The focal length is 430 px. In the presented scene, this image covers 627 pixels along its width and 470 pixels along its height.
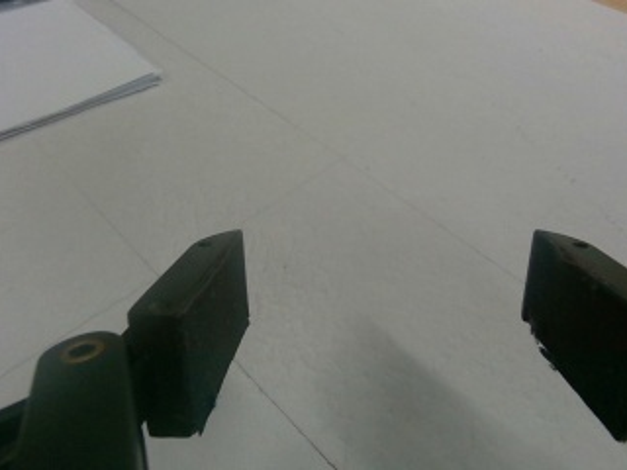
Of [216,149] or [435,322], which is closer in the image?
[435,322]

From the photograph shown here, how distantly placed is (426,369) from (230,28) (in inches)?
9.03

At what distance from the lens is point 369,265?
0.517ft

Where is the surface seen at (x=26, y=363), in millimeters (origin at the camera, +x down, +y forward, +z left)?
(38, 131, 84)

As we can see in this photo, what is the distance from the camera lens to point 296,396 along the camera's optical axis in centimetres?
12.7

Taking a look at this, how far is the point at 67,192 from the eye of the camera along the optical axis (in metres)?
0.173

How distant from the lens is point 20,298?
144mm

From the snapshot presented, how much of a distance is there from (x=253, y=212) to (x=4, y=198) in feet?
0.305

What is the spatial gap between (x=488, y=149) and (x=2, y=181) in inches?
8.23

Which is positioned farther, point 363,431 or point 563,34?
point 563,34

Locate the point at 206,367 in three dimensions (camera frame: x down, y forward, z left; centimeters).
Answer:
(2.3, 7.7, 1.9)

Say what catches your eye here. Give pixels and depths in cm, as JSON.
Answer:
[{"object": "pale table cover", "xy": [424, 147], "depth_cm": 20.1}]

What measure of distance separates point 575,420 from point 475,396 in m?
0.032

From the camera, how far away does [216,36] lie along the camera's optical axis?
0.836 ft

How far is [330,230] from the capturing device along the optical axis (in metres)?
0.167

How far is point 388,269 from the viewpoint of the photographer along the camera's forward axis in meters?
0.157

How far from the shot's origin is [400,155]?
196 mm

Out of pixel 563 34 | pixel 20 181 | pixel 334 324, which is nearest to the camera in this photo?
pixel 334 324
